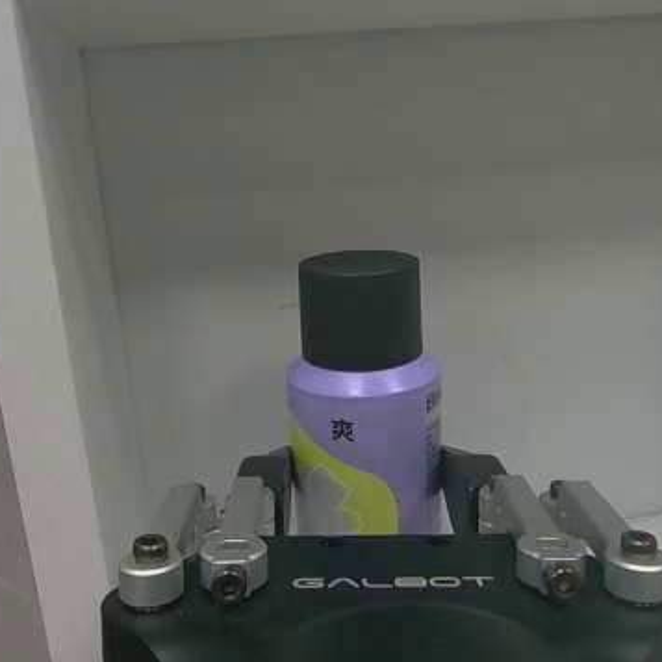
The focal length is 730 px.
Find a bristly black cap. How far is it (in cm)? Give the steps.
Position in the image: (358, 295)
Edge pixels: (302, 312), (420, 308)
Size in pixels = √((420 - 302)² + (312 - 308)²) = 118 px
True size ≈ 3.3 cm
Distance from the camera = focal length · true size / size in pixels = 730 · 3.3 / 118 = 20.4 cm
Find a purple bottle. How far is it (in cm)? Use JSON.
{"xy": [362, 388], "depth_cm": 19.5}
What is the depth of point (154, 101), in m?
0.251
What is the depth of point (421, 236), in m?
0.278
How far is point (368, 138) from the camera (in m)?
0.267
